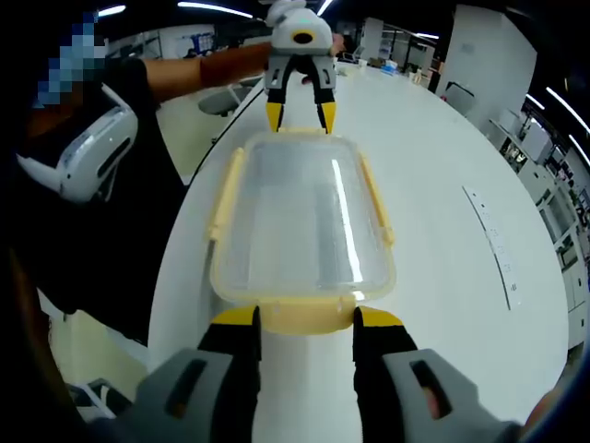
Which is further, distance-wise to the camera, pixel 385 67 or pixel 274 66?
pixel 385 67

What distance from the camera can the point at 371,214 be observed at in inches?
7.03

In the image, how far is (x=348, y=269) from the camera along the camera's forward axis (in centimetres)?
20.9

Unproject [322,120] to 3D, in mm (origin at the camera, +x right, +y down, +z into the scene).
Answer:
(23, -139, 233)

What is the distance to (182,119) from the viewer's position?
6.651 ft

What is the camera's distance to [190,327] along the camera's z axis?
174 millimetres

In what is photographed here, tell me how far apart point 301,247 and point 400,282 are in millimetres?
132

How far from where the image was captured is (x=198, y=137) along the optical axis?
1699mm

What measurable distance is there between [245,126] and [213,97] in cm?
110.6

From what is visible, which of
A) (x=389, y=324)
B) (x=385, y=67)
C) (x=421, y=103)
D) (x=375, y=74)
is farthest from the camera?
(x=385, y=67)

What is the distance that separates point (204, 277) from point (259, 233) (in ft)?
0.297

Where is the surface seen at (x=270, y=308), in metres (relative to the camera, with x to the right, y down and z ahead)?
(-0.022, 0.053, 0.113)

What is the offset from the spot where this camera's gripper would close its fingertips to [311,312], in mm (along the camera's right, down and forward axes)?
(-8, 0, -14)

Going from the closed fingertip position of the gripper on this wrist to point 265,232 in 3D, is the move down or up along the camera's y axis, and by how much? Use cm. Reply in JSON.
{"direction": "up", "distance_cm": 4.6}

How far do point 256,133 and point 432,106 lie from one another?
92.6 centimetres

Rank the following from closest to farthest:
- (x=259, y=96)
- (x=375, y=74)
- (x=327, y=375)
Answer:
(x=327, y=375) < (x=259, y=96) < (x=375, y=74)

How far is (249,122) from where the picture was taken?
435 mm

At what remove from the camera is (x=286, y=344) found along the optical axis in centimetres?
17.4

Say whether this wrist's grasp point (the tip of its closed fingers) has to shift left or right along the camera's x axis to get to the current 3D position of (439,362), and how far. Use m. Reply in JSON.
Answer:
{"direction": "right", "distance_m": 0.038}

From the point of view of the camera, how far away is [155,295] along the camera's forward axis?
0.188 metres

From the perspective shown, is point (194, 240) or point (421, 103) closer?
point (194, 240)

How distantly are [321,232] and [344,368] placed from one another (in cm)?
16.1

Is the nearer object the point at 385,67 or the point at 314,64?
the point at 314,64

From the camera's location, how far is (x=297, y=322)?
112mm

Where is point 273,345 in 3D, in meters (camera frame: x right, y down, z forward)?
(-0.033, 0.127, 0.173)

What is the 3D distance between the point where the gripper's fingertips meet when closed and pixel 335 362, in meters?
0.097

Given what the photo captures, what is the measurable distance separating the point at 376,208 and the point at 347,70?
1243mm
